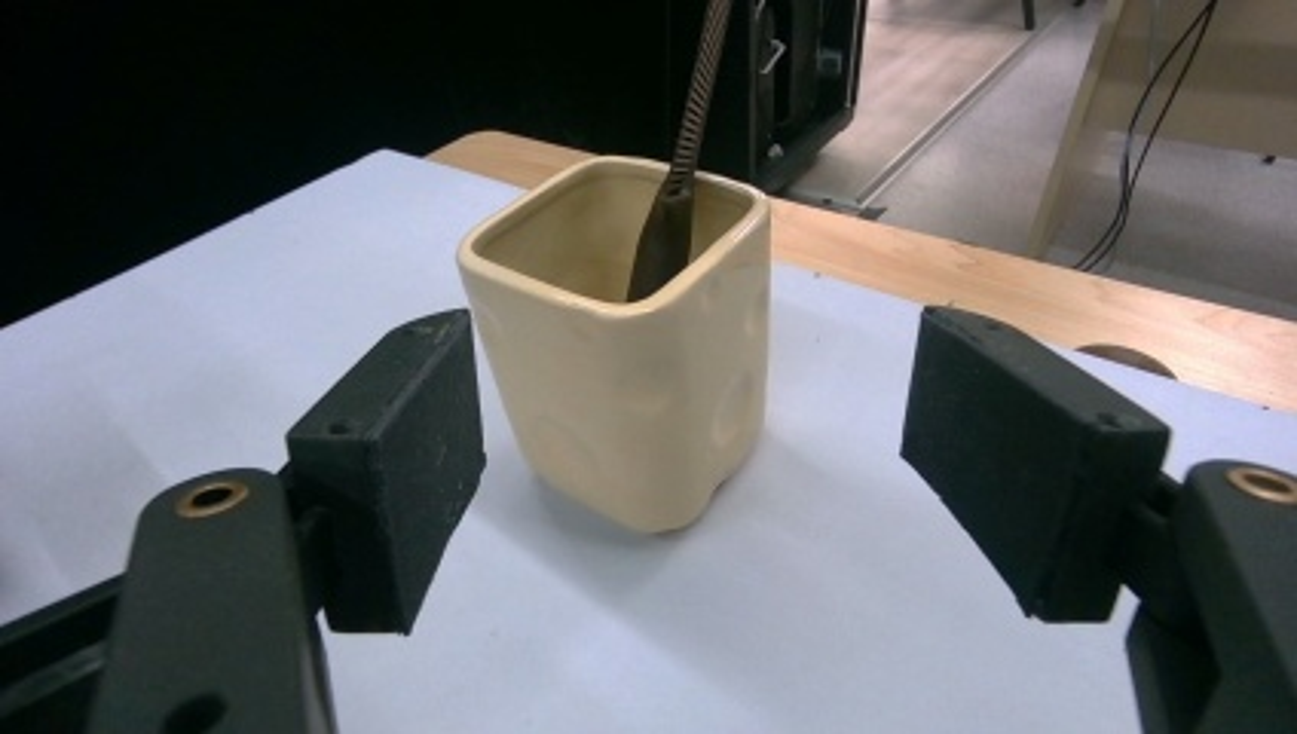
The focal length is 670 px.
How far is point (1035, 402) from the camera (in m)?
0.078
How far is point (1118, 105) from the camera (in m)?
1.145
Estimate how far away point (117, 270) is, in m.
0.933
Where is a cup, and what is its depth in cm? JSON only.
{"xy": [628, 377], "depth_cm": 19.2}
